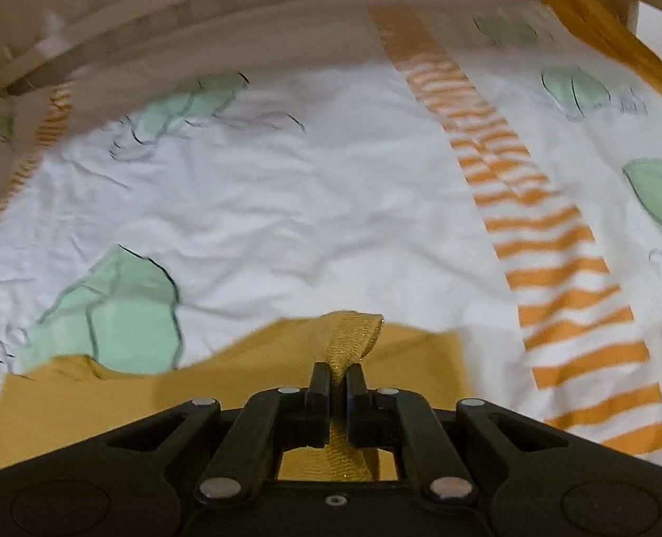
Input: Judging by depth only, is the spot at pixel (152, 104) nearer to the viewer than the spot at pixel (104, 374)? (yes/no)
Output: No.
Input: Using depth, how far is the spot at pixel (203, 352) from the spot at pixel (417, 423)? Tell me briefly.
Output: roughly 23.2 centimetres
Input: what is distance of the spot at pixel (210, 124) to the camera
Tell me briefly.
Output: About 53.0 centimetres from the camera.
